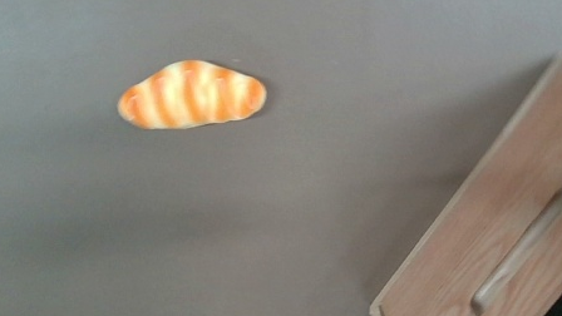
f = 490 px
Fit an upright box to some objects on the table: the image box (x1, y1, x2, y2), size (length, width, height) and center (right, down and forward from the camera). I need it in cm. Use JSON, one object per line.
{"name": "orange striped bread toy", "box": [118, 60, 266, 129], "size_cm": [13.4, 6.0, 3.0], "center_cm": [-8.4, -6.1, 47.0]}

